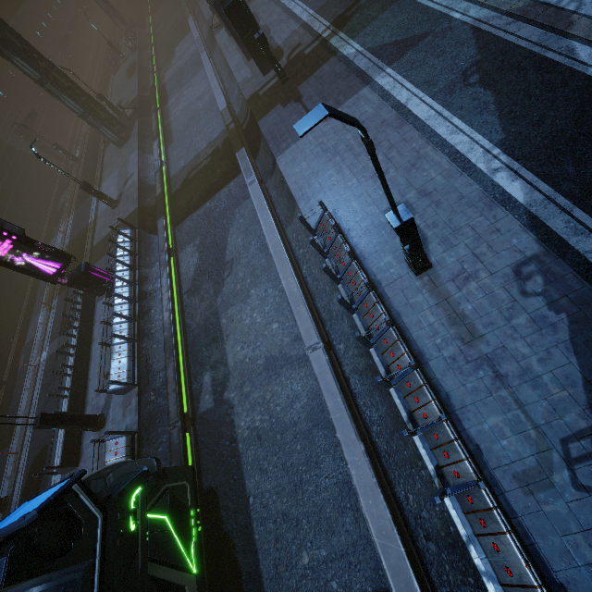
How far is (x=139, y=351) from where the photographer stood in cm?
1419

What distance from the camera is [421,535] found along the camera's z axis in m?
7.16

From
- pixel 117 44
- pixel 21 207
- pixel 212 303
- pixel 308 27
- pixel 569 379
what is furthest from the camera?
pixel 117 44

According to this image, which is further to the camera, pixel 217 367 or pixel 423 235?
pixel 217 367

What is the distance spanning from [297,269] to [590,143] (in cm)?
921

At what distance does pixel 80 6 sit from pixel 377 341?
103m

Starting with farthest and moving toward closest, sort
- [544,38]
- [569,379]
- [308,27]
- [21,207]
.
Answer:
[21,207] > [308,27] > [544,38] > [569,379]

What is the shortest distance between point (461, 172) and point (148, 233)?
17890 millimetres

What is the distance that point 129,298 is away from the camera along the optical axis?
1544 centimetres

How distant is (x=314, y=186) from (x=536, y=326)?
8.87 metres

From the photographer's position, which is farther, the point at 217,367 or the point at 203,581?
the point at 217,367

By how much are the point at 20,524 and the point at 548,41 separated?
1881 cm

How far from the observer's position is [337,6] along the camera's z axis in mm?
16766

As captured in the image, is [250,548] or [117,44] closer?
[250,548]

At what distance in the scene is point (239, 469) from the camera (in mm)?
10375

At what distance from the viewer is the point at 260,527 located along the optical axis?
927 centimetres

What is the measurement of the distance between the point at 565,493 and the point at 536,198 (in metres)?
6.74

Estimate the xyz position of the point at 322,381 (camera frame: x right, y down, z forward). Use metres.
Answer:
(0.82, 2.67, 9.23)

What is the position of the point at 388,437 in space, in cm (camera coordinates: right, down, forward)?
(255, 393, 819)

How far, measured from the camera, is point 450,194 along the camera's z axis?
898 centimetres

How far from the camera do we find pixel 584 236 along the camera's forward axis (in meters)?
6.90

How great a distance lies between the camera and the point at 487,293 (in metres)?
7.48

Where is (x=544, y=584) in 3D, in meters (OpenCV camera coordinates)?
(4.09, 4.74, 4.87)
